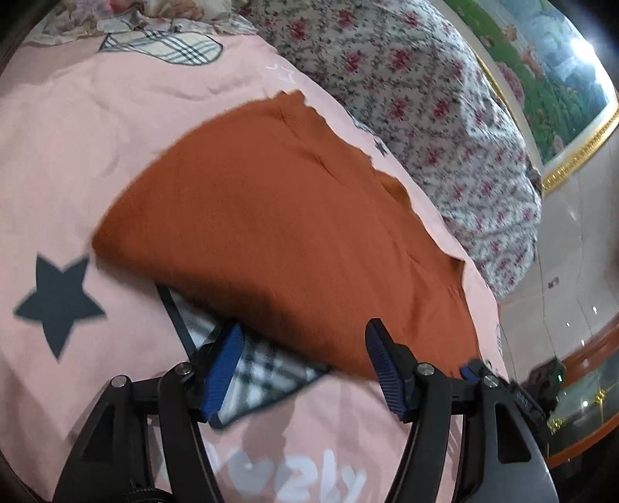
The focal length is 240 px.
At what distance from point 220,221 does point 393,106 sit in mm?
490

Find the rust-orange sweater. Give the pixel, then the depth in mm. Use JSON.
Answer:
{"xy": [278, 232], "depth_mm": 141}

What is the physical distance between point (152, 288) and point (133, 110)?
145mm

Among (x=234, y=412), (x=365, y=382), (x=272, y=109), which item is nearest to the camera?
(x=234, y=412)

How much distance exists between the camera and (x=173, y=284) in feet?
0.324

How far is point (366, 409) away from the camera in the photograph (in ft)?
0.467

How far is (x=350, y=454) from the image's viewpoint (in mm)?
114

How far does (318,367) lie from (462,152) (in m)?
0.594

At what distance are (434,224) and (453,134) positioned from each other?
0.749ft

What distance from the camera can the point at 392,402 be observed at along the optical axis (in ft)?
0.238

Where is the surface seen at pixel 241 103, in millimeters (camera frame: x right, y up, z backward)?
(-72, 181, -227)

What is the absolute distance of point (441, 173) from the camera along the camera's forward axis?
0.504 m

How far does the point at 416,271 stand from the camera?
0.286m

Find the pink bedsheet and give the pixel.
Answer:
(69, 147)

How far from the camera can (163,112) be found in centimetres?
14.3

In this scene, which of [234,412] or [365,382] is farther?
[365,382]

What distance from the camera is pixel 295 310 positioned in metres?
0.127

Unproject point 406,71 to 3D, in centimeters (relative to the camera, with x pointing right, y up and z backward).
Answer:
(21.1, 38.8, -34.4)

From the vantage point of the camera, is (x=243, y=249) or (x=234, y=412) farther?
(x=243, y=249)
